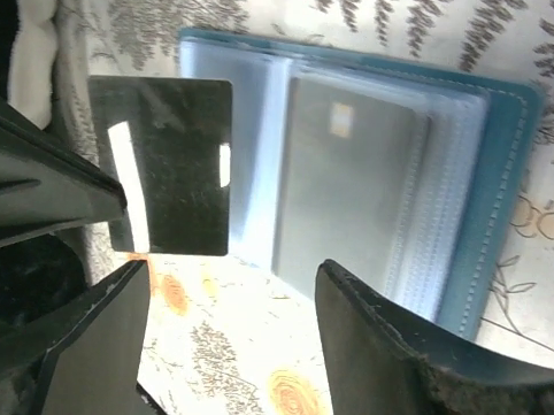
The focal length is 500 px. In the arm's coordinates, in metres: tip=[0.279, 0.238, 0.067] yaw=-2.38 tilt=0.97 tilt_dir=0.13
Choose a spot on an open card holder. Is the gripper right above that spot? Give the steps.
Open card holder: pixel (500, 213)
Spot straight below the gripper: (351, 219)
Offset right in the picture ≈ 0.050 m
Offset up in the picture ≈ 0.016 m
Picture right, in the arm's axes = (cos(yaw), sin(yaw)) = (cos(-2.38), sin(-2.38)) = (-0.724, -0.690)
Picture up, in the arm's axes = (-sin(yaw), cos(yaw)) = (0.690, -0.724)
Move = offset right · picture right + offset up · picture up = 0.050 · (-0.724, -0.690) + 0.016 · (0.690, -0.724) = (-0.025, -0.046) m
Goal = tip + move = (0.279, 0.238) + (-0.025, -0.046) = (0.254, 0.192) m
Distance to move = √((-0.025)² + (-0.046)²) = 0.052 m
Lined up (within 0.02 m)? 0.052 ≥ 0.02, so no
